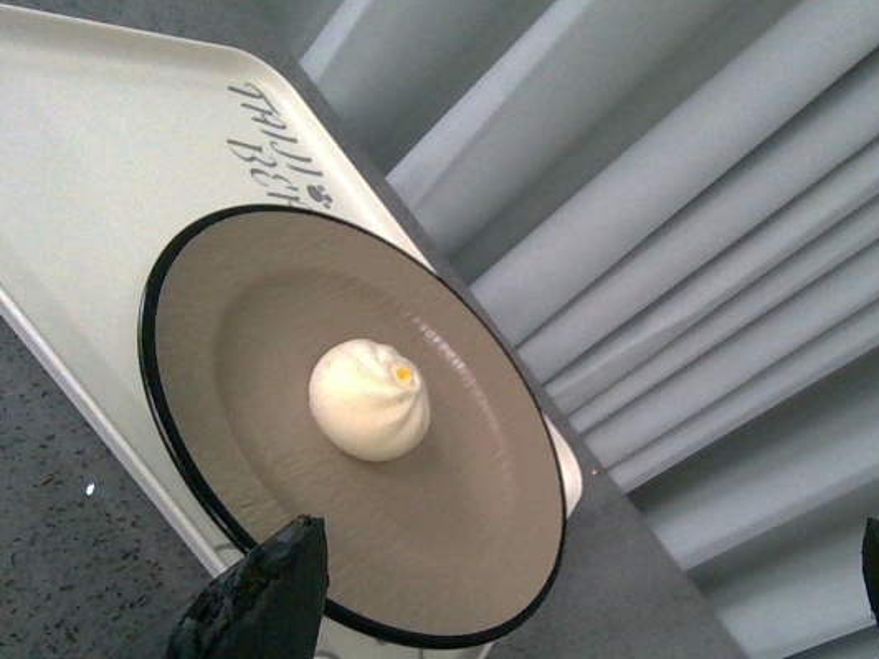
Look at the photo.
**Tell me how far into the scene the matte cream tray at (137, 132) sits, measured from the camera. Give it in inches.**
13.9 inches.

**Q: in the gripper frame, how should the end effector translate to align with the matte cream tray? Give it in inches.**
Left by 8.7 inches; up by 0.5 inches.

**Relative to the hand, does the beige plate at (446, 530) fall on the left or right?**
Left.

**Estimate depth: the beige plate. Give it in inches.**
11.9 inches.

